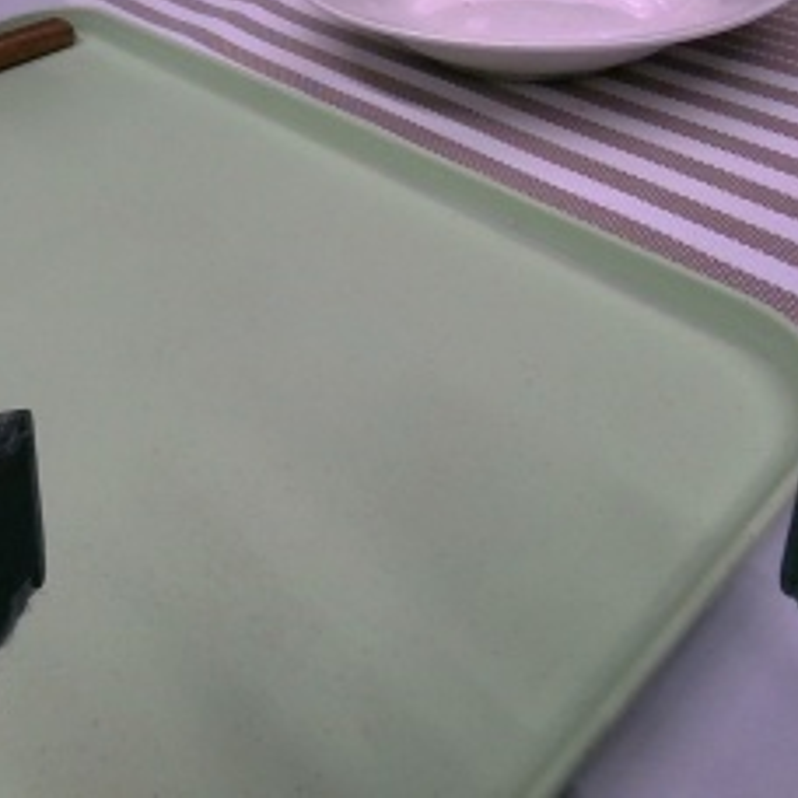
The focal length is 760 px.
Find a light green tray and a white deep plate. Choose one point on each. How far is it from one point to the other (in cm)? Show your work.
Light green tray: pixel (421, 428), depth ≈ 17.8 cm
White deep plate: pixel (519, 19), depth ≈ 32.7 cm
Gap across the image ≈ 17.8 cm
Depth gap = 32.7 - 17.8 = 14.9 cm
Distance = √(gap across the image² + depth gap²) = √(17.8² + 14.9²) = 23.2 cm
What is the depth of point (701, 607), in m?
0.136
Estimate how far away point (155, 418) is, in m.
0.188
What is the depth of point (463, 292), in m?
0.210
